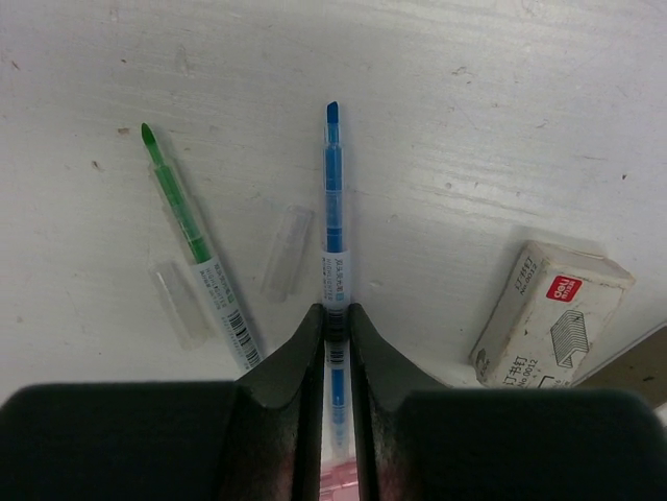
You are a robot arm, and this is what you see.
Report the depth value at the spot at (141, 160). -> roughly 5.1 in
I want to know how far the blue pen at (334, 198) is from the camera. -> roughly 5.0 in
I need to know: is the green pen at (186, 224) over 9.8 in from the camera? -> no
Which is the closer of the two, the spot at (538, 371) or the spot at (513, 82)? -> the spot at (513, 82)
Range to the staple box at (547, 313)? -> roughly 5.1 in
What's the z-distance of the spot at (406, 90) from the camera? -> roughly 4.6 in
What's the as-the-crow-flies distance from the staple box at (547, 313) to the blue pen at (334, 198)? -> roughly 3.0 in
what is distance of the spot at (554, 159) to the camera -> roughly 4.9 in
